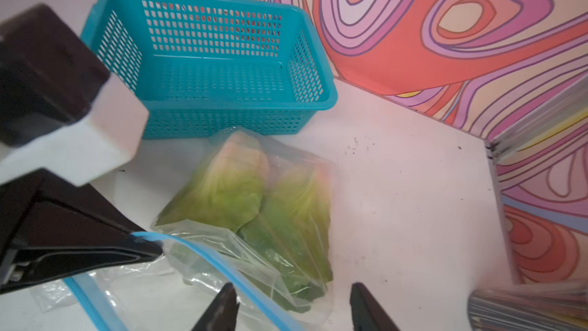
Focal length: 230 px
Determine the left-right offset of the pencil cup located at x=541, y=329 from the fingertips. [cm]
right by 27.8 centimetres
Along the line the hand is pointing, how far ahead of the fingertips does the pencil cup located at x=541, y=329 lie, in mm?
around 92 millimetres
